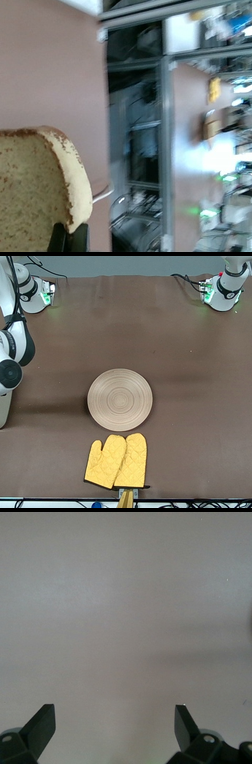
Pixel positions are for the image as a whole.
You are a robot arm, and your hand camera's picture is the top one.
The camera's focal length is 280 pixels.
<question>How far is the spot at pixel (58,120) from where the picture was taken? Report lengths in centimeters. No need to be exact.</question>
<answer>I'd estimate 64cm.</answer>
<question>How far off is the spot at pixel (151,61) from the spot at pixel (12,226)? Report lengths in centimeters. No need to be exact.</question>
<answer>It comes to 132cm.</answer>
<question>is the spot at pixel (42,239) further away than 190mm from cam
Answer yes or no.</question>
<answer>no</answer>
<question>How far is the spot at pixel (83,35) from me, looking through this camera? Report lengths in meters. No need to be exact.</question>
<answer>0.72m.</answer>
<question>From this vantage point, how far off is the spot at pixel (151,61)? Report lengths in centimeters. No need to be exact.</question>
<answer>Depth: 141cm.</answer>
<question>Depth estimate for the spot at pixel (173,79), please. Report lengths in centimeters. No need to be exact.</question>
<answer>The camera is 140cm from the spot at pixel (173,79).</answer>
